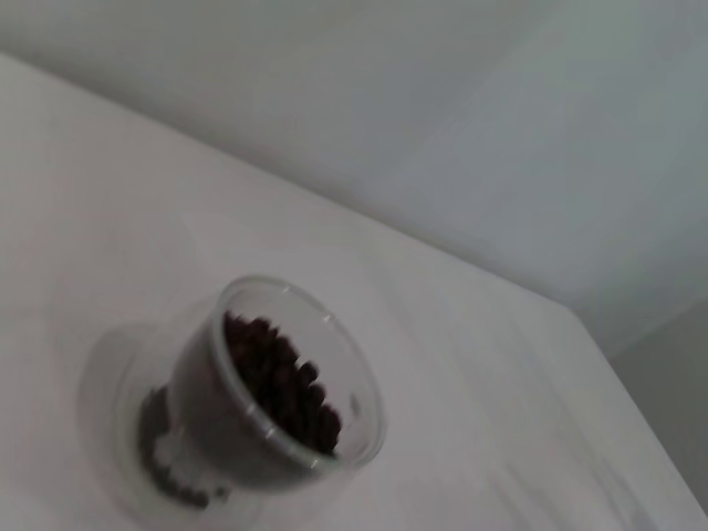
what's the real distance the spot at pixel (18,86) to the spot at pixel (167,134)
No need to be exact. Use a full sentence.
A straight line from the spot at pixel (18,86) to the spot at pixel (167,134) would be 4 in long.
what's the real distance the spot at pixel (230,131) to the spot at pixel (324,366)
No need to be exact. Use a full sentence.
A straight line from the spot at pixel (230,131) to the spot at pixel (324,366) would be 10 in long.
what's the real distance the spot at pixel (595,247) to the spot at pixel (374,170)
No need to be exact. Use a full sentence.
A straight line from the spot at pixel (595,247) to the spot at pixel (374,170) would be 15 in long.
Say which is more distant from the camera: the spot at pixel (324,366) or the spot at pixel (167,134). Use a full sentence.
Out of the spot at pixel (324,366) and the spot at pixel (167,134), the one further from the camera is the spot at pixel (167,134).
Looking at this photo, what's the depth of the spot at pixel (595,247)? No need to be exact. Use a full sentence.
The distance between the lens and the spot at pixel (595,247) is 33 in.
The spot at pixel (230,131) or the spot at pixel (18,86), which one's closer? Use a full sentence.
Measured from the camera, the closer of the spot at pixel (18,86) and the spot at pixel (230,131) is the spot at pixel (18,86).
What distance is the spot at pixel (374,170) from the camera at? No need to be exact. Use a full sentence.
From where the picture was taken, the spot at pixel (374,170) is about 23 in away.
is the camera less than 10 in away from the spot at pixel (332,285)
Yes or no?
no
